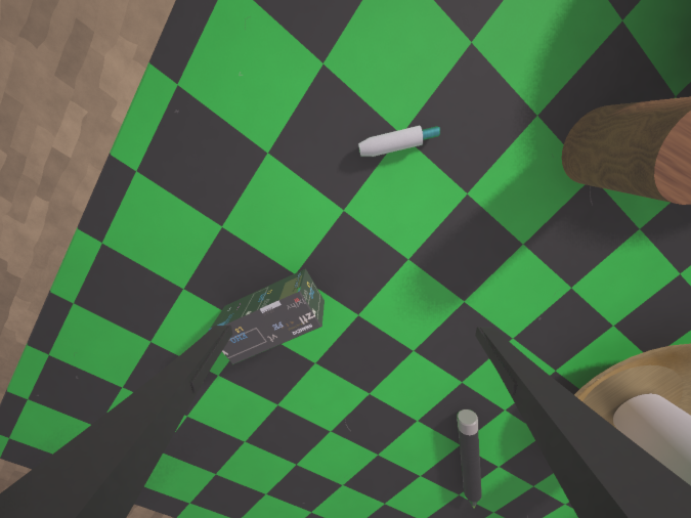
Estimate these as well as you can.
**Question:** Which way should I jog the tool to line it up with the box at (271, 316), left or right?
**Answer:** Going by the photo, left.

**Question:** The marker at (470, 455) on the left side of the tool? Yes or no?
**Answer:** No

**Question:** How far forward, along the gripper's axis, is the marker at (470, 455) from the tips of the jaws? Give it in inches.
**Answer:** The marker at (470, 455) is 3.9 inches ahead.

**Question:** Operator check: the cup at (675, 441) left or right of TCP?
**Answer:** My answer: right.

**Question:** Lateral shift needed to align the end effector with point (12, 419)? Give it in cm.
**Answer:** Estimate: 29.2 centimetres to the left.

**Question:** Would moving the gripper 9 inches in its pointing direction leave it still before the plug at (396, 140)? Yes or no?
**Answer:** No

